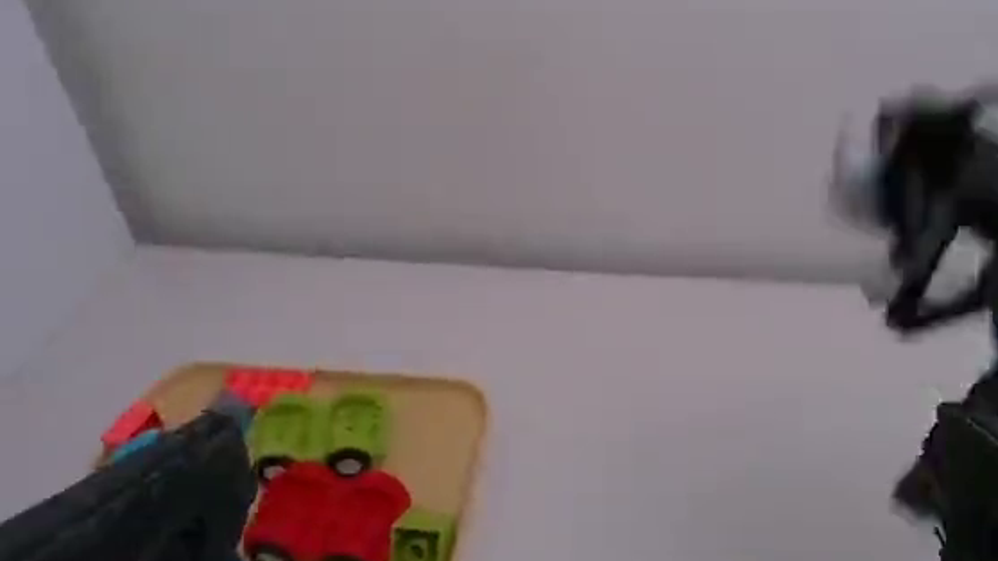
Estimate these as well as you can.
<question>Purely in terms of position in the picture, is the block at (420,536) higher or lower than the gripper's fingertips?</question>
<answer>lower</answer>
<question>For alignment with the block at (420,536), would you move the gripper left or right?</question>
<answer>left</answer>
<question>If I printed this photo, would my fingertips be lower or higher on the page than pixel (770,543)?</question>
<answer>higher</answer>
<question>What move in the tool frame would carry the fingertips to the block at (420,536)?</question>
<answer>left 4.1 inches, then down 12.0 inches, then forward 8.6 inches</answer>
